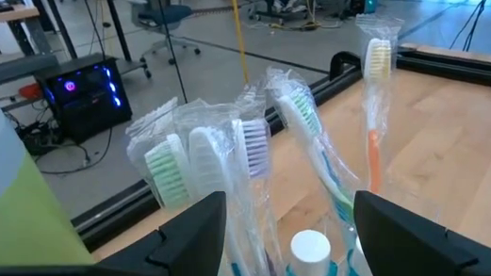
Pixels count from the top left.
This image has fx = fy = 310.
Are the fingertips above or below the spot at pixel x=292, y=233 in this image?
above
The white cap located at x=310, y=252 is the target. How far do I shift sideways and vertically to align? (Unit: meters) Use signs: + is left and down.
-0.017, +0.054
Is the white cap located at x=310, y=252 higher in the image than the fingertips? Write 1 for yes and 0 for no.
0
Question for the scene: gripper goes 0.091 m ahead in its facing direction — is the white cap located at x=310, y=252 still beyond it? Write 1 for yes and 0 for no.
0
